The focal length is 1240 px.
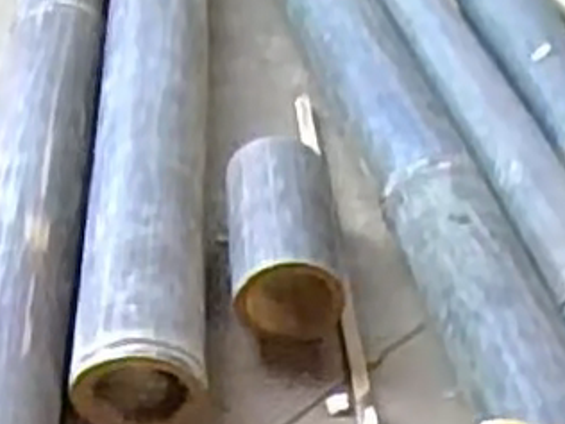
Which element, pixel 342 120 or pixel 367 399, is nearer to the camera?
pixel 367 399

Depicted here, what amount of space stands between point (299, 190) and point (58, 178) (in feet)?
0.549

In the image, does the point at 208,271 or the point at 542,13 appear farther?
the point at 542,13

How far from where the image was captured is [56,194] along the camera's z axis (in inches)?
33.18

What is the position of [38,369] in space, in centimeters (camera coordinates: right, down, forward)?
(-14.7, 9.4, 73.6)

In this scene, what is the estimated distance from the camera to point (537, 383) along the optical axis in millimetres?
721

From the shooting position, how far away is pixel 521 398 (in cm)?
72.1

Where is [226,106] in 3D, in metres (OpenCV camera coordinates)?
(-0.047, -0.087, 1.031)

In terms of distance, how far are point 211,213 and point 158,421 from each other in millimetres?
176

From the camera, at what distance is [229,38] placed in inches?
43.45

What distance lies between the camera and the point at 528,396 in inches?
28.34

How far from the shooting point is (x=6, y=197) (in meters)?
0.837

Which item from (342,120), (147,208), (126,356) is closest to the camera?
(126,356)

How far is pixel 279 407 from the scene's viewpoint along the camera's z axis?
2.633 ft

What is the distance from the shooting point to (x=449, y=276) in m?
0.787

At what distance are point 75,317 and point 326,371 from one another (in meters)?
0.169

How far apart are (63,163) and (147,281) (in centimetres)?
14.7

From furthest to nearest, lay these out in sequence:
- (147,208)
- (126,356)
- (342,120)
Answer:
(342,120)
(147,208)
(126,356)

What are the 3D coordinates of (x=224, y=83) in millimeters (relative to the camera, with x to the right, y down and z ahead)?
(-49, -109, 1060)

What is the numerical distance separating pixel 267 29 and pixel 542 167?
33.7cm

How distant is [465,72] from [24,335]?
1.301 ft

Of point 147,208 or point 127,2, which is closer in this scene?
point 147,208

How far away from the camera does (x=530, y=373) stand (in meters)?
0.729
